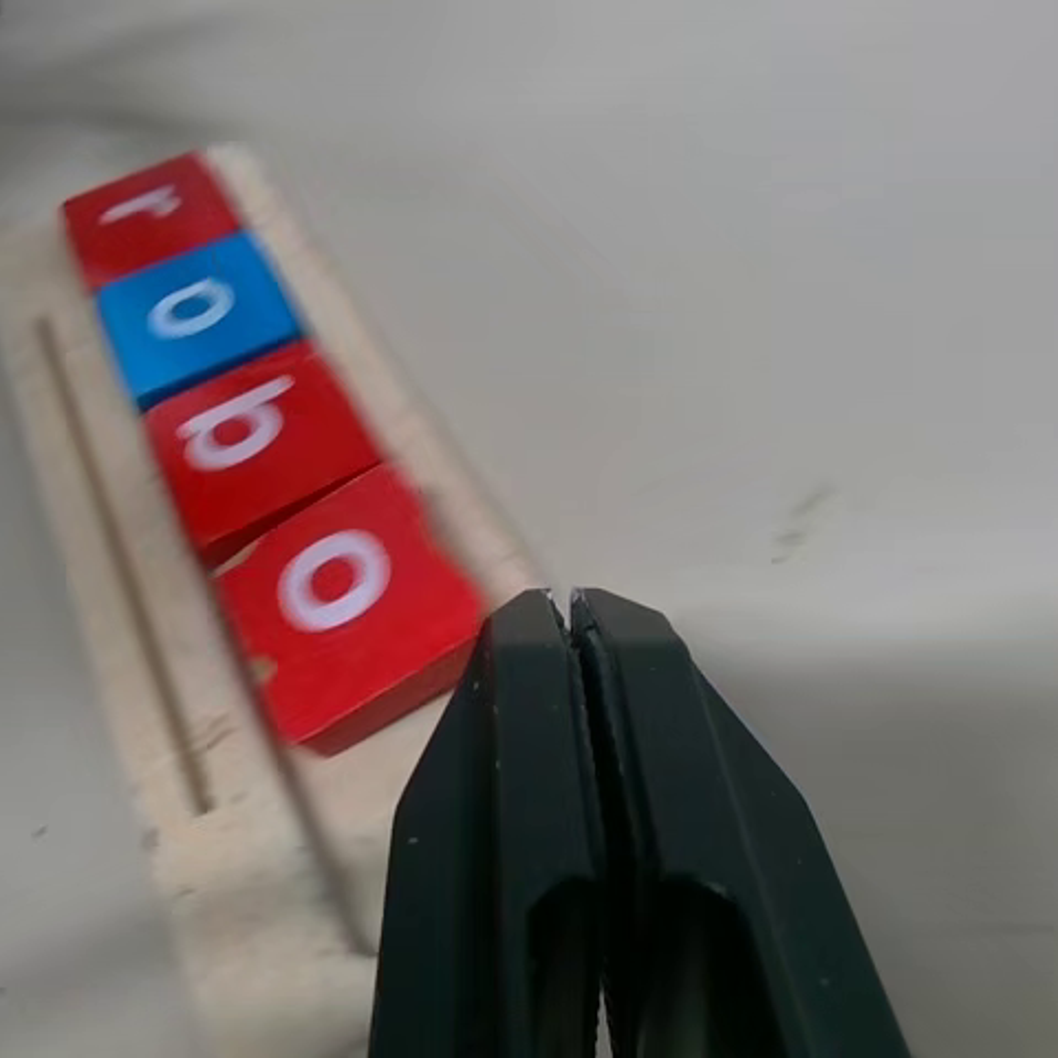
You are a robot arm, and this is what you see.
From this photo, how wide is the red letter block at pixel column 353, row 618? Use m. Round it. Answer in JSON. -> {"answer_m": 0.03}
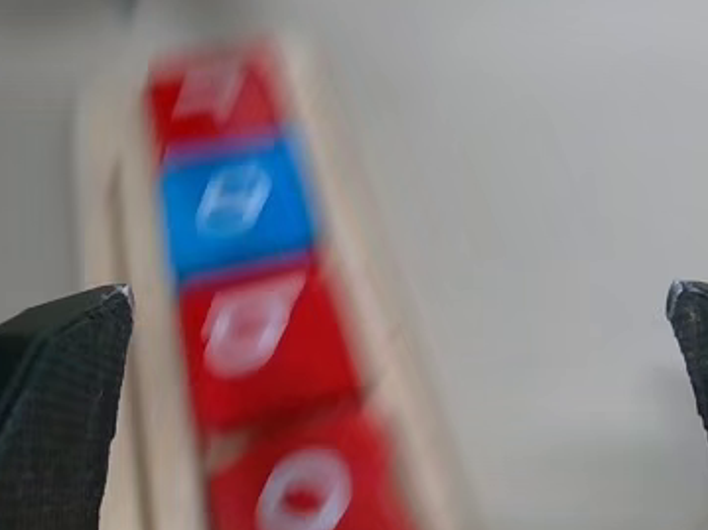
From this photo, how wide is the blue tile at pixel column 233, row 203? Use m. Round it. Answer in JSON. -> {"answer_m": 0.03}
